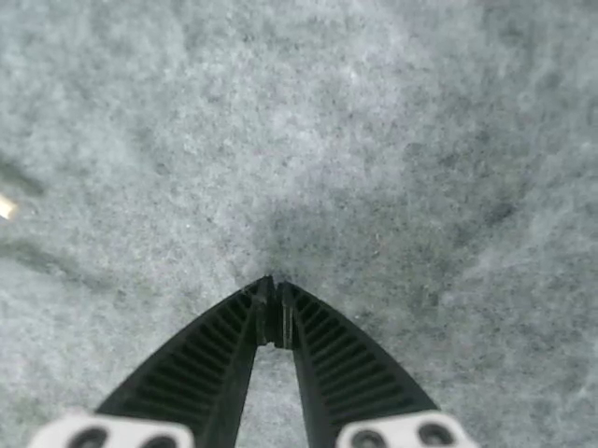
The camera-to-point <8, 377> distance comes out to 5 in.
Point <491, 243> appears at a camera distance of 5 in.
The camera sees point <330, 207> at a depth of 5 in.
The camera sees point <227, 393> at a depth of 3 in.
